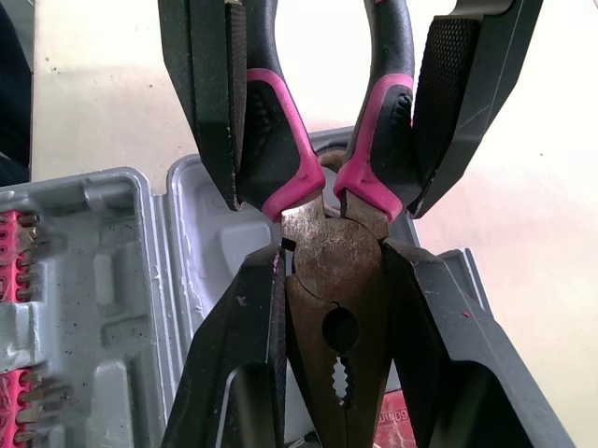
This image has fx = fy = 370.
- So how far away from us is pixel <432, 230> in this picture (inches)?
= 8.1
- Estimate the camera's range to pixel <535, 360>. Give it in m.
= 0.188
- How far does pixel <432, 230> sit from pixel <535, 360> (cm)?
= 8.5
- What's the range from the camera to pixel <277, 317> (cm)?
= 7.1
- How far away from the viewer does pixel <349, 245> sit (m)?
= 0.088
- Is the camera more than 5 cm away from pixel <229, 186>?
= yes
